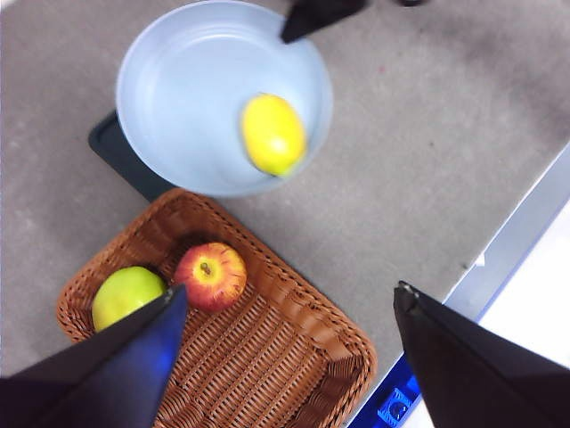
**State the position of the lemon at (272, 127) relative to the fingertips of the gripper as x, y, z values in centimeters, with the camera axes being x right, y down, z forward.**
(-1.6, -9.9, 20.0)

